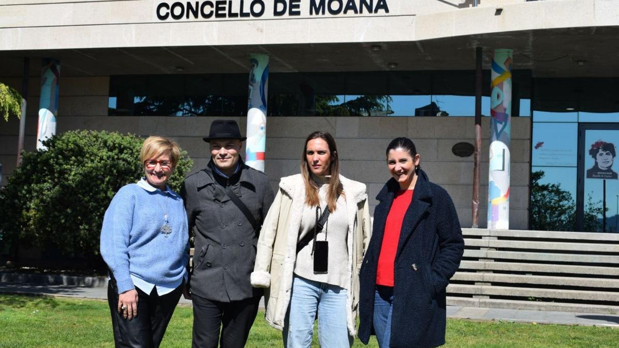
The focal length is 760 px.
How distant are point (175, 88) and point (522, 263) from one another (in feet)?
36.2

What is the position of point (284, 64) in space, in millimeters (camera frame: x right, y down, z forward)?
(-597, -2663, 18625)

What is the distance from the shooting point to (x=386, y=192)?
505 cm

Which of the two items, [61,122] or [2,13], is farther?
[61,122]

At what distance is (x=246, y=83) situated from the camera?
20.0 m

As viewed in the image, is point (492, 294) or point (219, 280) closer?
point (219, 280)

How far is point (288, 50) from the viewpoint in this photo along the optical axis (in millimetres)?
17016

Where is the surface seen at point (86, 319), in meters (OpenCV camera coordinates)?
(-2.84, 1.85, 9.73)

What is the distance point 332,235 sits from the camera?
490 cm

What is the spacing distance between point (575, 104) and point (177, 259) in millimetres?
15756

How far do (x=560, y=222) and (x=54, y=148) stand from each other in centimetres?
1176

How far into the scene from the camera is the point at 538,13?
1405 centimetres

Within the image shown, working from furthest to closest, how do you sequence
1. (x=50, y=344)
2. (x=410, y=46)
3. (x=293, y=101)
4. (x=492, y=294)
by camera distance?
(x=293, y=101)
(x=410, y=46)
(x=492, y=294)
(x=50, y=344)

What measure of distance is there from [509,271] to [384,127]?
6.38 metres

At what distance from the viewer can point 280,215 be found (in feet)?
16.2

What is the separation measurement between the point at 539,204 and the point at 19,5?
13252 mm

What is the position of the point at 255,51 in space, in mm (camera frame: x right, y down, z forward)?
(-1212, -2759, 17188)

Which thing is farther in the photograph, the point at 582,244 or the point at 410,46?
the point at 410,46

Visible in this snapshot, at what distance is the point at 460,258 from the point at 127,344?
2.15 m

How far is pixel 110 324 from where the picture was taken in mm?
9297

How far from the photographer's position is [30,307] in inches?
428

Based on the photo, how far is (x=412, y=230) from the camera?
15.6 ft

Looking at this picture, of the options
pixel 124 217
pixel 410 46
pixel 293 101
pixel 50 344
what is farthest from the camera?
pixel 293 101
